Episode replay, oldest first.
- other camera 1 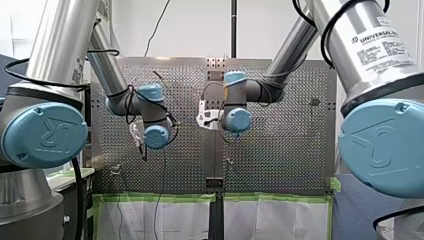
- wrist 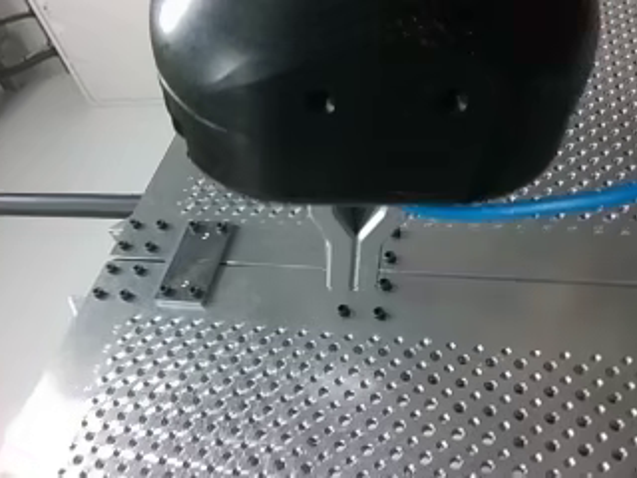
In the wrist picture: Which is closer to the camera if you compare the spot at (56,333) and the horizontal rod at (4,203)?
horizontal rod at (4,203)

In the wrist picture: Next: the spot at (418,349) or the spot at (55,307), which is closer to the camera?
spot at (418,349)

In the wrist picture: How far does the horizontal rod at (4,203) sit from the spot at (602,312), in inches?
26.6

